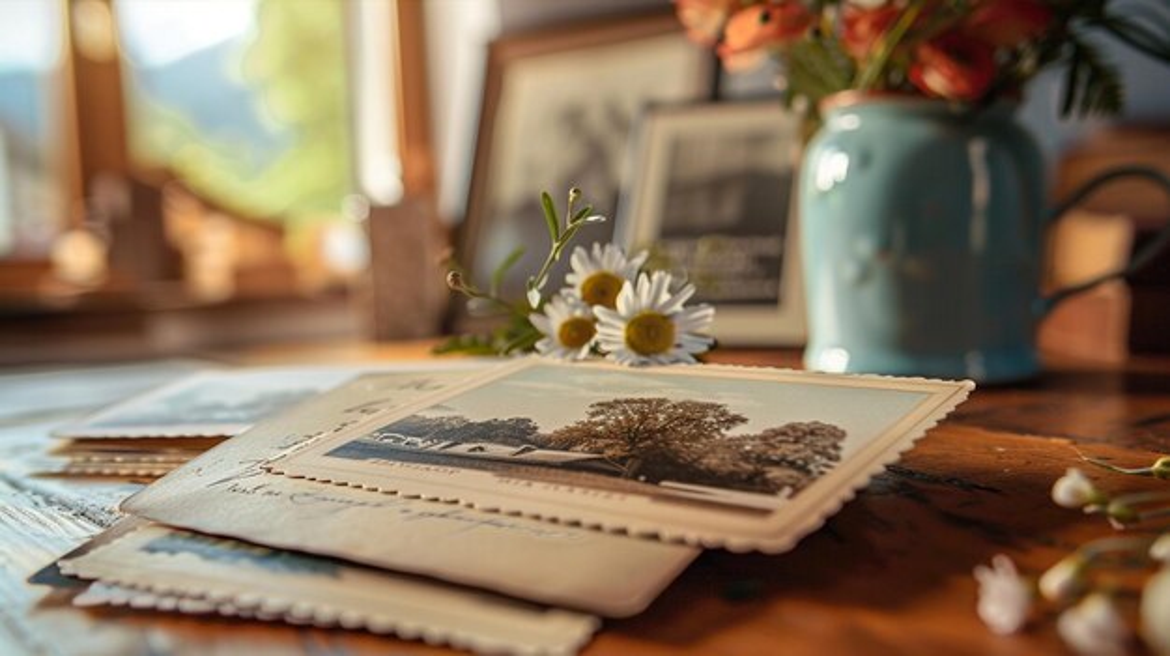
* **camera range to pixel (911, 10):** 72.4 centimetres.
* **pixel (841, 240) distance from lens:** 78.1 centimetres.
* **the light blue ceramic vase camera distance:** 75.9 centimetres.
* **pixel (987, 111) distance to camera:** 76.9 centimetres.
